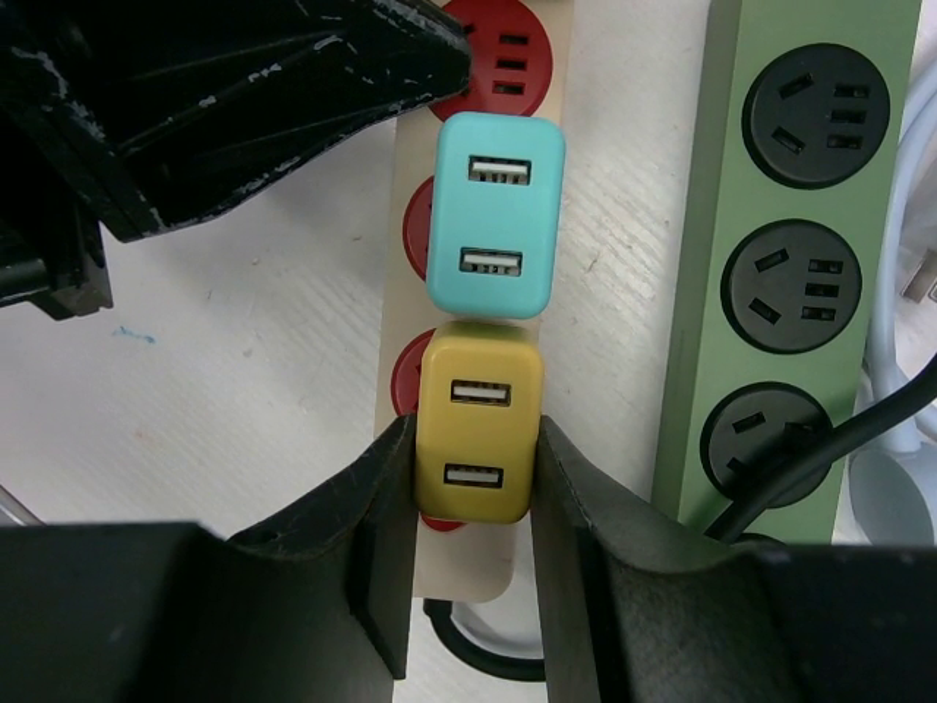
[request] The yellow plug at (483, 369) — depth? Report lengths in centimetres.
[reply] Roughly 12.1 cm.
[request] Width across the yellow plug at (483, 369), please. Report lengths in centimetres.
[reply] Roughly 2.6 cm.
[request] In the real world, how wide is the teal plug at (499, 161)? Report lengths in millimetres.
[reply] Roughly 25 mm.
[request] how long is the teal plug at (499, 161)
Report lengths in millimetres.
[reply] Roughly 40 mm.
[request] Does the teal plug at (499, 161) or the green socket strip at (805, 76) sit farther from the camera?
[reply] The green socket strip.
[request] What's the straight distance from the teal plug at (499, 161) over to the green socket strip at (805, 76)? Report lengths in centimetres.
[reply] Roughly 9.6 cm.
